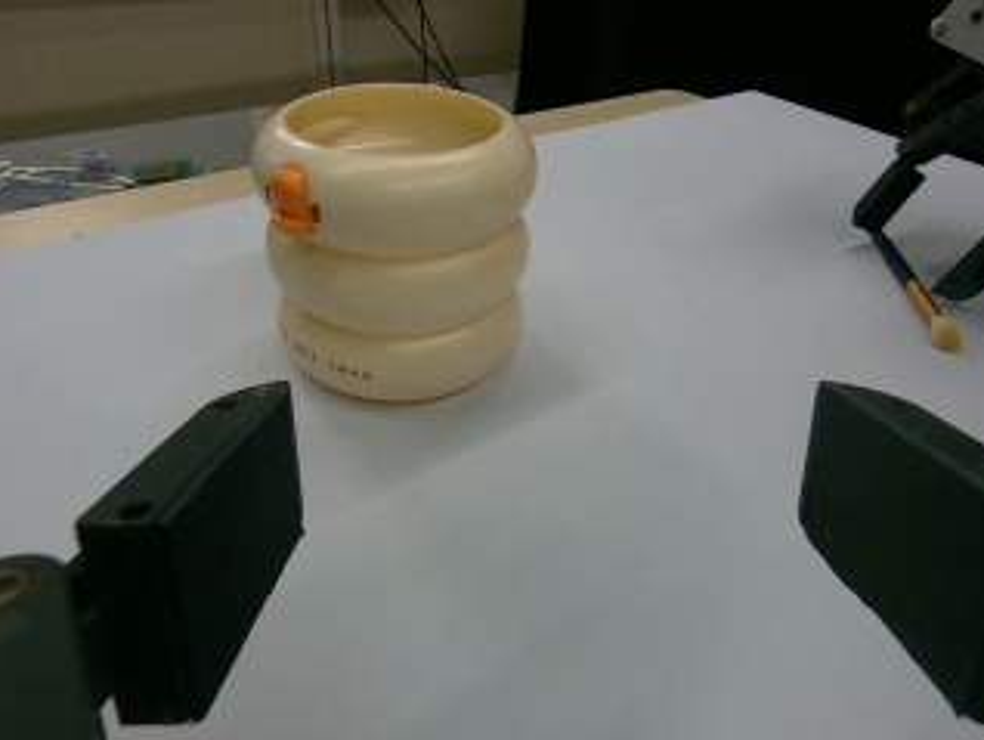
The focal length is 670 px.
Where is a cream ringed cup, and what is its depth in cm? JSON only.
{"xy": [391, 236], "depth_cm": 21.8}
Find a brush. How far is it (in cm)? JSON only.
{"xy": [914, 295], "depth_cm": 35.2}
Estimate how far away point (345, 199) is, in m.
0.212
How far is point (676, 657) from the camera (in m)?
0.192
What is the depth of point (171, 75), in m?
1.449
